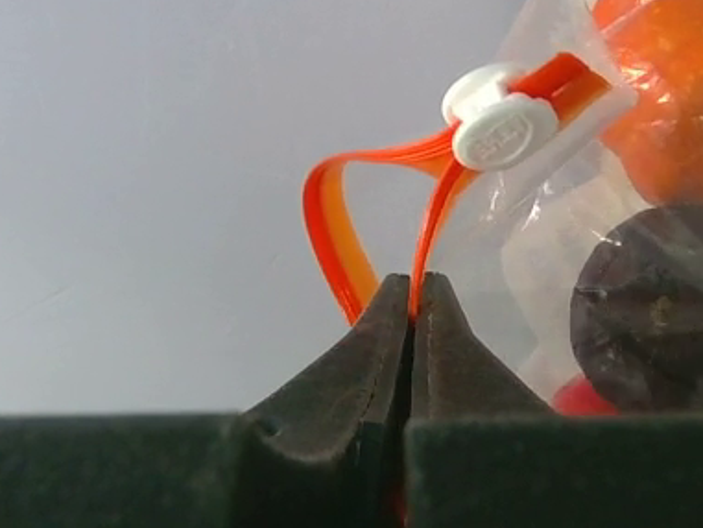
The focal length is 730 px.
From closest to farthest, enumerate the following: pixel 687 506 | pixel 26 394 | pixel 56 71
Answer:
1. pixel 687 506
2. pixel 56 71
3. pixel 26 394

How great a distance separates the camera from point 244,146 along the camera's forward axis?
538mm

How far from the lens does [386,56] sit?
0.54 m

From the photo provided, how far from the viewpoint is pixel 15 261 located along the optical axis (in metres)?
0.53

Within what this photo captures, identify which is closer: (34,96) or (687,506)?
(687,506)

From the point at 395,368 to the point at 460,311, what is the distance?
28 millimetres

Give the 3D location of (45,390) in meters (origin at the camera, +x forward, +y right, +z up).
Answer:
(0.549, -0.213, -0.087)

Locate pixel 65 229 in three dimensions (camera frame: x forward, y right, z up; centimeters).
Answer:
(53.3, -19.7, 2.5)

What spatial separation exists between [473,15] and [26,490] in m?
0.56

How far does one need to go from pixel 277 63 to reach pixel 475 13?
0.16 metres

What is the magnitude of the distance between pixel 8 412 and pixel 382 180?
0.31m

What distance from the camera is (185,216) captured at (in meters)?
0.54

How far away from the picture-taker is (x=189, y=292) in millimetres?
551

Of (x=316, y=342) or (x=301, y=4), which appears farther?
(x=316, y=342)

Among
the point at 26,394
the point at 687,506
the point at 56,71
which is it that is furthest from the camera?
the point at 26,394

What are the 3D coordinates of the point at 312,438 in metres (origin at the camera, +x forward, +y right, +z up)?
(0.073, -0.003, -0.017)

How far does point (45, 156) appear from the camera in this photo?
52.3 cm

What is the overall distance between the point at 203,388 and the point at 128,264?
0.349 ft

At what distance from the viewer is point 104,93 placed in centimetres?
52.0

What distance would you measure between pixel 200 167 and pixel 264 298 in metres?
0.11

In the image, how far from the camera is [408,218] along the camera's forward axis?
56.2cm

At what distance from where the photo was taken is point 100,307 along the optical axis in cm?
54.4

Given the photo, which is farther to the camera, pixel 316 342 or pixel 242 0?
pixel 316 342
